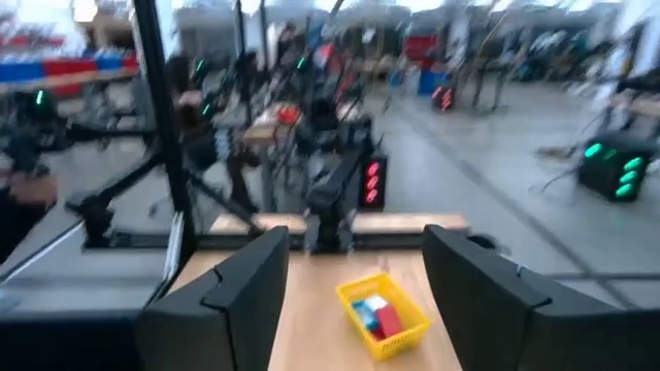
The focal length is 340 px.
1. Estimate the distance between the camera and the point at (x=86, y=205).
83 centimetres from the camera.
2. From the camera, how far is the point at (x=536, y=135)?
The point at (x=536, y=135) sits about 504 centimetres away.
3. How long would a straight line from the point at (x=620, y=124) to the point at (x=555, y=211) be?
It's about 153 centimetres.
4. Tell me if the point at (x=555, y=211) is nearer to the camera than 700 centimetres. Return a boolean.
true
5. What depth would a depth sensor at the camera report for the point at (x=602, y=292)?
I'd say 204 centimetres.
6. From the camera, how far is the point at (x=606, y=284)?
Maybe 210 centimetres.
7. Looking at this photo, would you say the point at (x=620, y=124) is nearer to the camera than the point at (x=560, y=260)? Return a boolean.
false
